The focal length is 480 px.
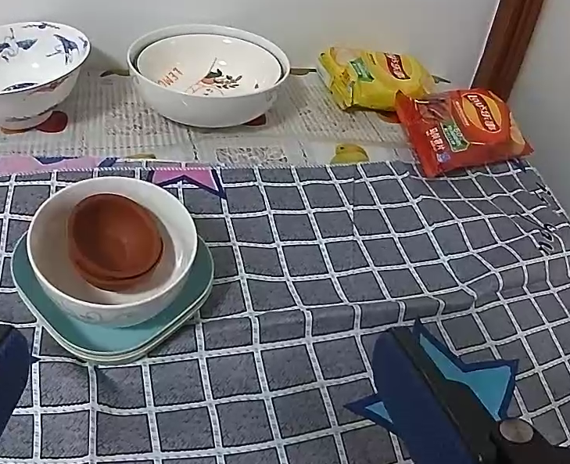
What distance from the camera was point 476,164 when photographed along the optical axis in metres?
0.59

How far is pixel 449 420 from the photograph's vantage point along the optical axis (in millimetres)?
87

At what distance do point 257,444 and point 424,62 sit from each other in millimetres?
689

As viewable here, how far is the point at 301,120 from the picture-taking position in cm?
60.4

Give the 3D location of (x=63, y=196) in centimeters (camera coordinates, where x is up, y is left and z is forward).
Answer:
(2.6, 16.9, 34.1)

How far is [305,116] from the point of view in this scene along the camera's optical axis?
2.006 ft

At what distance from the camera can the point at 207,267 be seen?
1.206 ft

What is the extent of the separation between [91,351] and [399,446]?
0.23 m

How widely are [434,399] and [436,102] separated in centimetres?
54.1

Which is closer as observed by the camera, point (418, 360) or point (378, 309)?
point (418, 360)

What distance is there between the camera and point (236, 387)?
0.34 metres

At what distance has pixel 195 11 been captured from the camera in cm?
60.1

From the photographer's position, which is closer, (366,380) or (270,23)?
(366,380)

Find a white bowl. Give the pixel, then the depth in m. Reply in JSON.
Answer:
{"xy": [53, 264], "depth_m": 0.313}

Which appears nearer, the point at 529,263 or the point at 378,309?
the point at 378,309

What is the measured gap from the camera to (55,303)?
0.981 ft

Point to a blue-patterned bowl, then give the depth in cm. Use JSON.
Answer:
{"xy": [15, 73], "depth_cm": 52.7}

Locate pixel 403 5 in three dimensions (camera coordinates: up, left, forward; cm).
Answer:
(35.0, -19.9, 68.7)

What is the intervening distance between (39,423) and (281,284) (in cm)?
22.9
